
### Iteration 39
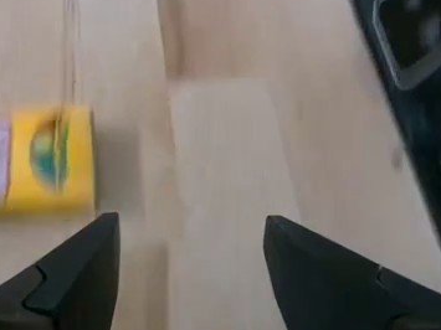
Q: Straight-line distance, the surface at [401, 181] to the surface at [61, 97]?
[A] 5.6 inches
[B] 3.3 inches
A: A

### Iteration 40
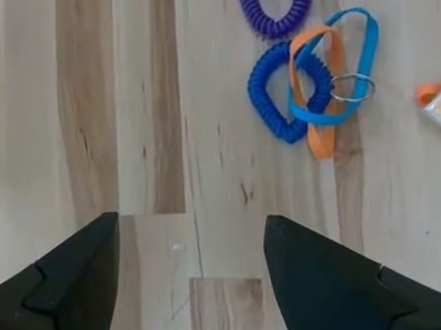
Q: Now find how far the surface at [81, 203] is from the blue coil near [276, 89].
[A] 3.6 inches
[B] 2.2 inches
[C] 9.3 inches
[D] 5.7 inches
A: D

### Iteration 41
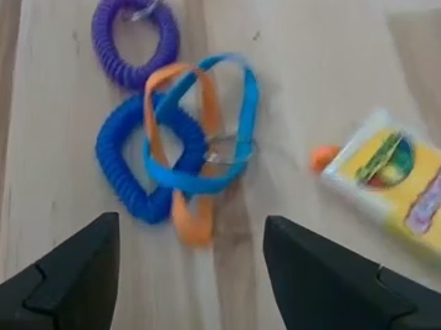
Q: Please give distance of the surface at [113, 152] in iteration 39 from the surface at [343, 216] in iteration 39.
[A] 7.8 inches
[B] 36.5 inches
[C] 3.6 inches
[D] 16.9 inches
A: C

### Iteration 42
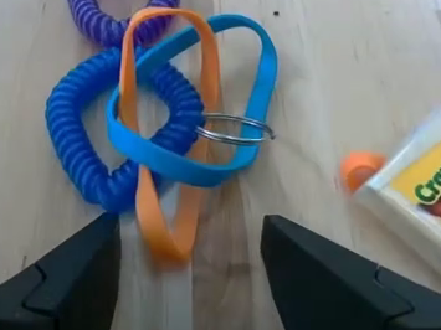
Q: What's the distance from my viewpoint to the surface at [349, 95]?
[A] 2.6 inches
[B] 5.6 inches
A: B
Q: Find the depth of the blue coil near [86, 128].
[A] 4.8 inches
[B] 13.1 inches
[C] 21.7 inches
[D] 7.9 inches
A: A
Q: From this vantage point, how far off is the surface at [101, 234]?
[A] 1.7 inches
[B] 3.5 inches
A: B

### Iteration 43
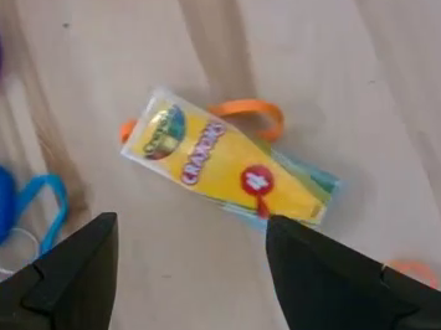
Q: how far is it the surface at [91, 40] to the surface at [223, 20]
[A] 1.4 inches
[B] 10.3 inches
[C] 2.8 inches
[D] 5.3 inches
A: C
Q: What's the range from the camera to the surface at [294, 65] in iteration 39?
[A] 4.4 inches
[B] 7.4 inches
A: B
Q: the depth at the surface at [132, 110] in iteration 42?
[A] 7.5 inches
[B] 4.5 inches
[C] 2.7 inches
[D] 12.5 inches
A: B

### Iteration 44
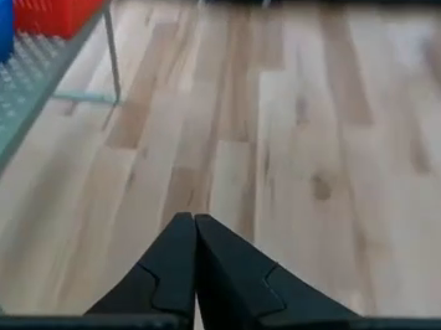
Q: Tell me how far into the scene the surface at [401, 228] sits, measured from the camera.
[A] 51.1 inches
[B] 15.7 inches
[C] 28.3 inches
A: B
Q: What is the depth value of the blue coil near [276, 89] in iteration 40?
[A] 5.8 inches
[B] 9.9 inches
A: B
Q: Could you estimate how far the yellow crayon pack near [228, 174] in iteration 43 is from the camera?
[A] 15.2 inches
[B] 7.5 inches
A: B
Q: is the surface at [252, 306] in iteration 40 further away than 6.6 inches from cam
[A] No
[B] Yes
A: B
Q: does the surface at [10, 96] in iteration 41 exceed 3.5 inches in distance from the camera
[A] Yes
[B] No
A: A
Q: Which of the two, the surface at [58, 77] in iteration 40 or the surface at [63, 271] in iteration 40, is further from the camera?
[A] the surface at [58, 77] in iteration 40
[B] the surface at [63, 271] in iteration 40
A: A
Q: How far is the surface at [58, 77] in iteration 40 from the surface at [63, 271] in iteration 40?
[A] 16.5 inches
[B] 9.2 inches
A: B
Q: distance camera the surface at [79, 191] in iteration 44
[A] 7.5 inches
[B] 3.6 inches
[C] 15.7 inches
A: C
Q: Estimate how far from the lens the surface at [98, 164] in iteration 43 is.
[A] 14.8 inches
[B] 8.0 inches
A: B
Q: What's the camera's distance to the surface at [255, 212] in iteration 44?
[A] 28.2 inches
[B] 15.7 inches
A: B
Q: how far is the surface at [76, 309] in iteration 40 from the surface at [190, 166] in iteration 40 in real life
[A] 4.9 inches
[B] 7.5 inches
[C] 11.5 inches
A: B
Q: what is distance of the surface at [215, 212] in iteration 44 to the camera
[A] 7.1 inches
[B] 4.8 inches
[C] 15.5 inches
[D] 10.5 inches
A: C
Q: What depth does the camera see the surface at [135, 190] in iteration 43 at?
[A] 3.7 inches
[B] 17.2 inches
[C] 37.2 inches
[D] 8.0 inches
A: D
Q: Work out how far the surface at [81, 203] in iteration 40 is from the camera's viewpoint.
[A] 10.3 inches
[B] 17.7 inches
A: A
